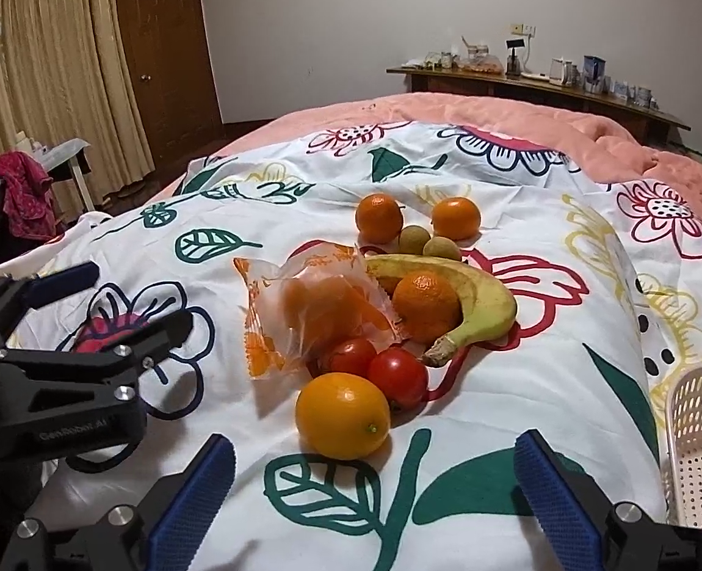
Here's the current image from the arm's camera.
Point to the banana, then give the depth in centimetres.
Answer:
(475, 294), 19.4 cm
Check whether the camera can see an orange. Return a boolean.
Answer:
true
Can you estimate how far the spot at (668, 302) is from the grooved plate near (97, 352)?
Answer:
can't see any grooved plate
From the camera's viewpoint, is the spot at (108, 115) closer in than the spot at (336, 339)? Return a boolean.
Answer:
false
